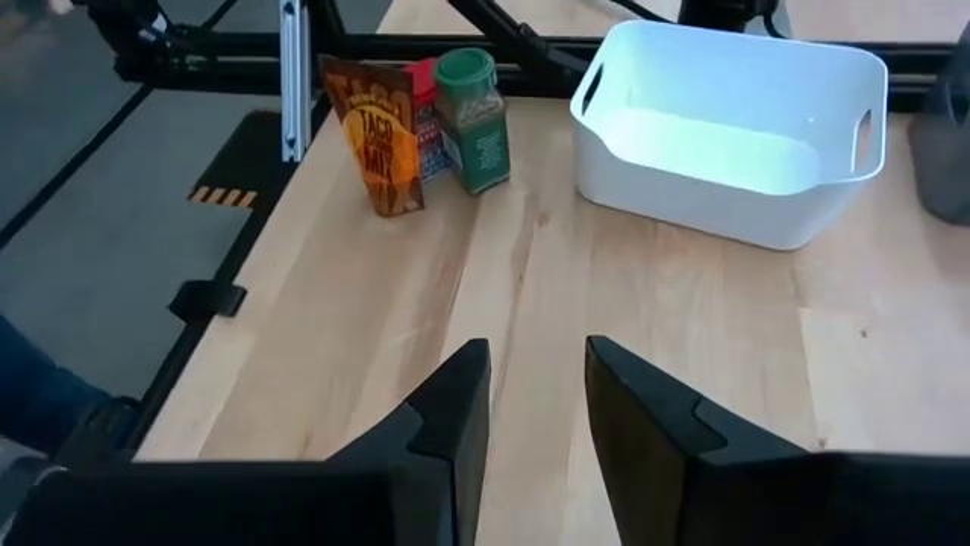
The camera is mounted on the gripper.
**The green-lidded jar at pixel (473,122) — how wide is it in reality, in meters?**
0.046 meters

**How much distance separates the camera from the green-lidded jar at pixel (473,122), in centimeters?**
36.0 centimeters

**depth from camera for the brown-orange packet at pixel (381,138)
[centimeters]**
36.9 centimeters

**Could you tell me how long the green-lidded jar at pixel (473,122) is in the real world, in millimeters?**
108 millimeters

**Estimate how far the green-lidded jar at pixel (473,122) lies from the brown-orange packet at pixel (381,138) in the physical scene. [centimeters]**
7.1 centimeters

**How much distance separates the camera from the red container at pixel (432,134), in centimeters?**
40.5 centimeters

